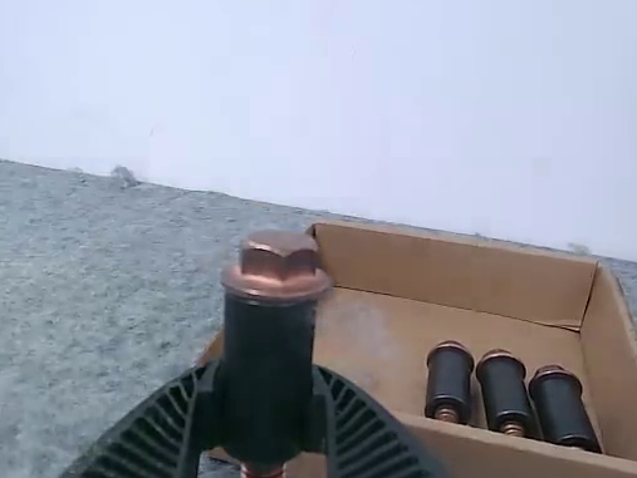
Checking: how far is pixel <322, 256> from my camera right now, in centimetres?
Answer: Its depth is about 35.3 centimetres.
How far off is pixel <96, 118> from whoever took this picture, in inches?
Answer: That's 20.5 inches.
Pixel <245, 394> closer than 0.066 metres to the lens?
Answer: no
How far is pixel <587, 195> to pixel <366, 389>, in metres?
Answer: Roughly 0.245 metres in a straight line.
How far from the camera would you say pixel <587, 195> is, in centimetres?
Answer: Approximately 41.3 centimetres.
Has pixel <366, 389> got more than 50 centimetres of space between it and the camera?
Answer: no
